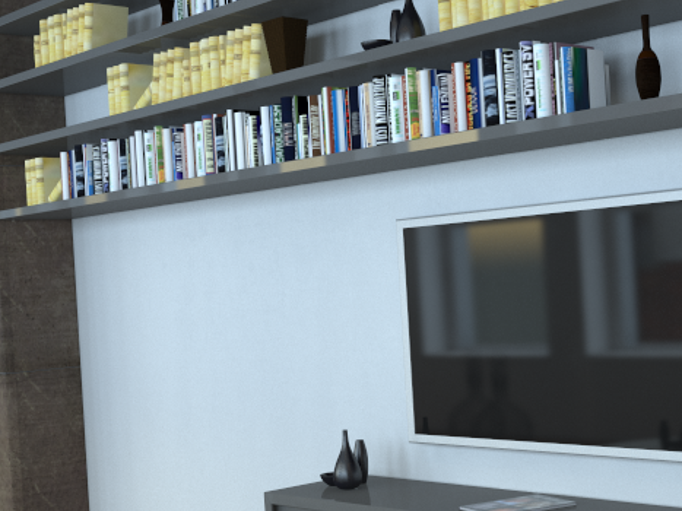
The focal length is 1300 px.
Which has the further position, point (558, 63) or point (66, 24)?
point (66, 24)

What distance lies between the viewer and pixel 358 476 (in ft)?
15.1

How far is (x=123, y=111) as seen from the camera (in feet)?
18.2

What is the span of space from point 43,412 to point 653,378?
3550mm

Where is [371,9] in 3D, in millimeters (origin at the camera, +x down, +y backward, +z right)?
(-913, -4839, 116)

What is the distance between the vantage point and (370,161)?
14.3 ft

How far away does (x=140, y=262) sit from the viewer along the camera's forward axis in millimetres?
6114

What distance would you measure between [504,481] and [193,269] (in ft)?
6.48

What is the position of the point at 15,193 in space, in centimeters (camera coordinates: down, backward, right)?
(-30, -640, -158)

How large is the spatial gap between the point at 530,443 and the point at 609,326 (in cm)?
52

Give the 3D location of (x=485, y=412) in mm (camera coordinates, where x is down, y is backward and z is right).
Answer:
(534, -4370, 492)

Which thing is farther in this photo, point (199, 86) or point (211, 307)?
point (211, 307)

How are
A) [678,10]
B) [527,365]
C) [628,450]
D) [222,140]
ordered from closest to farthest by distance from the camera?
1. [678,10]
2. [628,450]
3. [527,365]
4. [222,140]

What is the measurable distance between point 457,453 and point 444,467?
0.09 m

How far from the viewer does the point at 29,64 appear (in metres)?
6.49

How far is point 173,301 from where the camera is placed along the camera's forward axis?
5917 millimetres

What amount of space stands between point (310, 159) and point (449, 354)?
2.72 ft

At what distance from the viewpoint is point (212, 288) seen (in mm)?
5678

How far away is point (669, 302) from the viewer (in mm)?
3784

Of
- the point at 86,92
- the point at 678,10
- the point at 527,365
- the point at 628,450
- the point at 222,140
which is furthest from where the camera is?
the point at 86,92

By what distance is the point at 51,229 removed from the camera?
21.4ft

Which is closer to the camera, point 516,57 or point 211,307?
point 516,57

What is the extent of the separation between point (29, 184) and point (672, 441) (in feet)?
11.6
